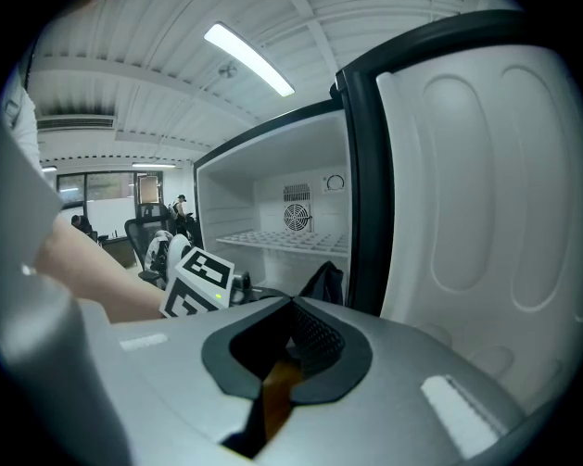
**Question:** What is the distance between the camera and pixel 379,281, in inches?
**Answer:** About 4.2 inches

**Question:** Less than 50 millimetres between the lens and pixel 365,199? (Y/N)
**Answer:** N

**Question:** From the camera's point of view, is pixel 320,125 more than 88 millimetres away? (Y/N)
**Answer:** Y

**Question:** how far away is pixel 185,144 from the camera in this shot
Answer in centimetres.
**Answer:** About 265.1 centimetres

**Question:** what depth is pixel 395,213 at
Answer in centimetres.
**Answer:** About 7.8 centimetres

